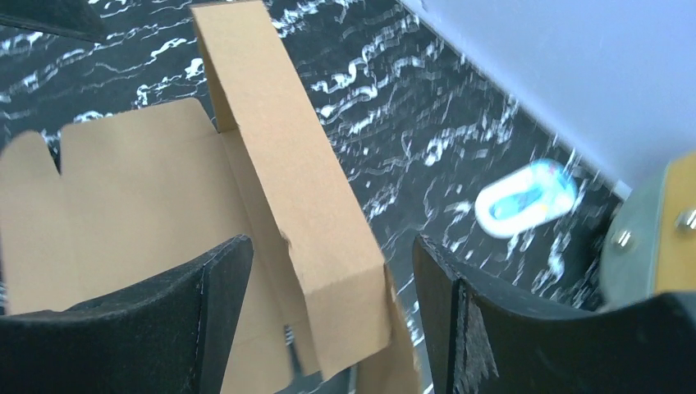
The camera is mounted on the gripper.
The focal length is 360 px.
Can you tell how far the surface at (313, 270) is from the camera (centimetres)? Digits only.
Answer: 21.6
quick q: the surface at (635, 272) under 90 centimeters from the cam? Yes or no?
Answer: yes
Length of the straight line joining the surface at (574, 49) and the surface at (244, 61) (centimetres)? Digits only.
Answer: 44.6
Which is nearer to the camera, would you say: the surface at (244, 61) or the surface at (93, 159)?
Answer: surface at (244, 61)
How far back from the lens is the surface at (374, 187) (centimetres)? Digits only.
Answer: 46.2
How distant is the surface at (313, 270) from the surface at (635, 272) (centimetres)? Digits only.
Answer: 38.4
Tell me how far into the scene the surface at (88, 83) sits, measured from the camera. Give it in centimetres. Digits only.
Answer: 45.1
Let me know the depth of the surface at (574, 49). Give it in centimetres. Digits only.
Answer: 47.6
